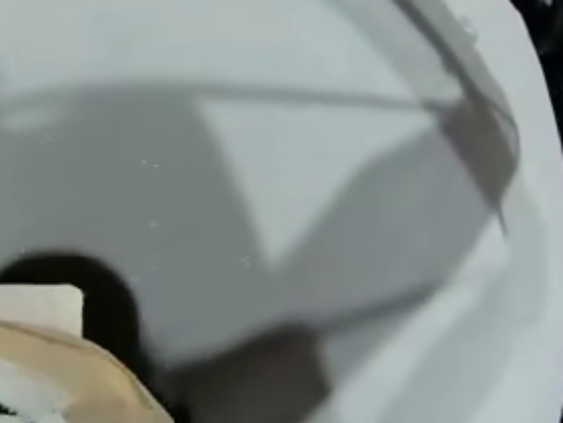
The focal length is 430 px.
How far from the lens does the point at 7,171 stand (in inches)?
5.51

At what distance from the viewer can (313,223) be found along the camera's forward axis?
0.226m

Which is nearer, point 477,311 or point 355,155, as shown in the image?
point 355,155

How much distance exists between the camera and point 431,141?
12.19 inches

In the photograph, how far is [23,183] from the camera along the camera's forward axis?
0.471 feet

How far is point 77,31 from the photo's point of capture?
16.4 centimetres

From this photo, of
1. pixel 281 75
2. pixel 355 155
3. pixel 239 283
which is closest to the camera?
pixel 239 283

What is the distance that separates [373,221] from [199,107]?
0.405 feet

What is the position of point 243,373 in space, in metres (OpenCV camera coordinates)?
(-0.016, 0.076, 0.192)

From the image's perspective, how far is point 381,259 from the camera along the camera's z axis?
10.12 inches

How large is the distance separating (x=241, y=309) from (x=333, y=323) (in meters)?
0.061

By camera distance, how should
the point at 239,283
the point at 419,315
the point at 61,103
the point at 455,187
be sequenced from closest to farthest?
the point at 61,103 → the point at 239,283 → the point at 419,315 → the point at 455,187

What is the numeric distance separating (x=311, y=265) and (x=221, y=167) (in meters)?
0.070

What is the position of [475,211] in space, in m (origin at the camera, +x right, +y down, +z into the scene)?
(0.171, -0.007, 0.342)

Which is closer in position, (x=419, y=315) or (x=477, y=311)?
(x=419, y=315)

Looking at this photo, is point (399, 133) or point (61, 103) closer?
point (61, 103)

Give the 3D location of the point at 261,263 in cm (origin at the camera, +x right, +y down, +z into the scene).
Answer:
(-1.0, 2.5, 20.4)

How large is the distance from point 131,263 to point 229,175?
0.207ft

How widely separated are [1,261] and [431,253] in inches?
10.49

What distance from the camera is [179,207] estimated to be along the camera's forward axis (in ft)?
0.597

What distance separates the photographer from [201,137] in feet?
0.633

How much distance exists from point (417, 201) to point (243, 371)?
17.0 cm

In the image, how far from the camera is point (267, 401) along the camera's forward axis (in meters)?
0.199
